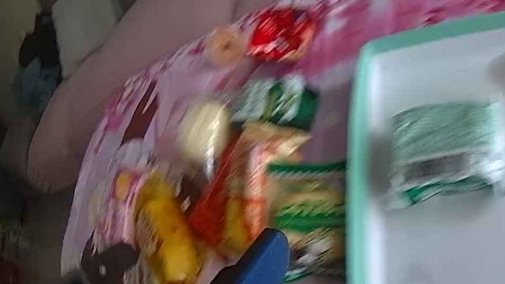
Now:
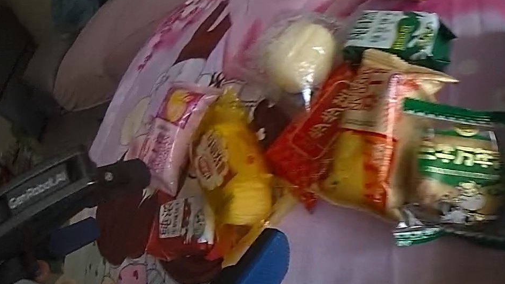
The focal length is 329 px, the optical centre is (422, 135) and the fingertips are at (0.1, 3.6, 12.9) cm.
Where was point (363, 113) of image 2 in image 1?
[238, 181]
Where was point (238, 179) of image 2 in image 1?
[166, 245]
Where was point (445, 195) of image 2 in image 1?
[297, 242]
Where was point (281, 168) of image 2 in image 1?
[199, 231]
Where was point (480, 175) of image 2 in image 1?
[325, 222]
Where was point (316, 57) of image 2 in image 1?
[211, 133]
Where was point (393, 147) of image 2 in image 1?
[261, 207]
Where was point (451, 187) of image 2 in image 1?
[303, 235]
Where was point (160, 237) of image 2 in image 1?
out of view
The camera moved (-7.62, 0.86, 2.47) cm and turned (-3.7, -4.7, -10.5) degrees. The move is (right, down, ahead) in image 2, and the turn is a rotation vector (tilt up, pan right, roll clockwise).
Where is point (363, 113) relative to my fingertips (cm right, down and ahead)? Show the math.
Match in image 1: (238, 181)
Lens distortion: too large to triangulate
Depth by eye ≈ 17.9 cm
Right of the camera = (x - centre x) * depth / focal length = (363 - 422) * 17.9 / 329 = -3.2 cm
Down from the camera = (y - centre y) * depth / focal length = (113 - 135) * 17.9 / 329 = -1.2 cm
Offset = (right, down, depth) - fingertips = (-3.2, -1.2, 17.9) - (0.1, 3.6, 12.9) = (-3.3, -4.8, 5.0) cm
Between the fingers? no
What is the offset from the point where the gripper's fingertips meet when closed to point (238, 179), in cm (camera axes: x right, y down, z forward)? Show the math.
Match in image 1: (166, 245)
Lens distortion: too large to triangulate
Depth by eye ≈ 17.2 cm
Right of the camera ≈ -10.9 cm
Down from the camera ≈ 2.6 cm
Offset = (right, down, depth) - fingertips = (-10.9, 2.6, 17.2) - (0.1, 3.6, 12.9) = (-11.0, -1.0, 4.3) cm
Between the fingers? no
